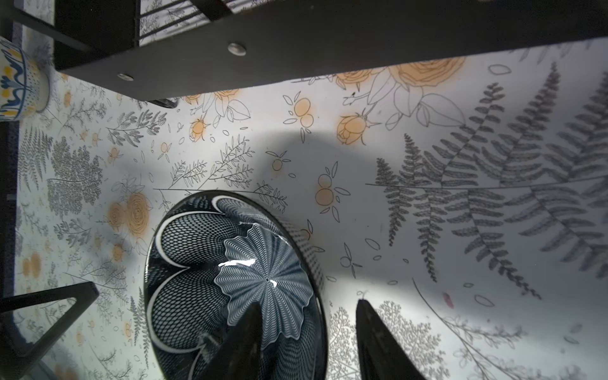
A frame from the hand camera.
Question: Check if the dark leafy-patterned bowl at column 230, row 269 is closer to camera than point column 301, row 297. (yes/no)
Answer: No.

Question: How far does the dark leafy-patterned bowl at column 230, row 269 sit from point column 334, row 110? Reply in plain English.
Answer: The actual distance between point column 334, row 110 and the dark leafy-patterned bowl at column 230, row 269 is close to 12.8 centimetres.

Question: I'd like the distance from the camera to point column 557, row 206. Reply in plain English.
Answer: From where the picture was taken, point column 557, row 206 is about 9.9 centimetres away.

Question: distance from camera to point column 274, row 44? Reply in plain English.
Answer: In this image, the depth of point column 274, row 44 is roughly 10.5 centimetres.

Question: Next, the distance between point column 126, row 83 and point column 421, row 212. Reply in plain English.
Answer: Point column 421, row 212 lies at a distance from point column 126, row 83 of about 21.5 centimetres.

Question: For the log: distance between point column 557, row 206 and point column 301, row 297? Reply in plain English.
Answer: Straight-line distance, point column 557, row 206 to point column 301, row 297: 13.7 centimetres.

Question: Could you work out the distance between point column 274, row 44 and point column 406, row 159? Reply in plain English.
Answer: Point column 274, row 44 and point column 406, row 159 are 9.2 centimetres apart.

